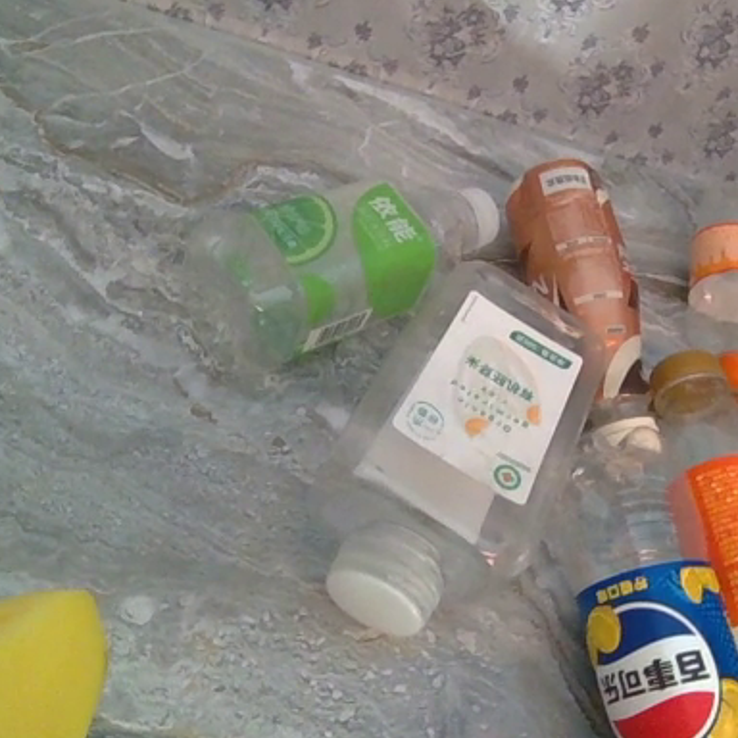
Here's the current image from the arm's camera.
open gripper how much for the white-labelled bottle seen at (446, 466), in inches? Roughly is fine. Somewhere near 3 in.
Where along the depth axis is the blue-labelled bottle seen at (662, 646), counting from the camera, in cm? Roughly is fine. Roughly 28 cm from the viewpoint.
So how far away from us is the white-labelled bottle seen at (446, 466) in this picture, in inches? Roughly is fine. The depth is 11 in.
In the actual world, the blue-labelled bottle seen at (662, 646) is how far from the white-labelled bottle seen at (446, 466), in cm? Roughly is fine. It's about 10 cm.
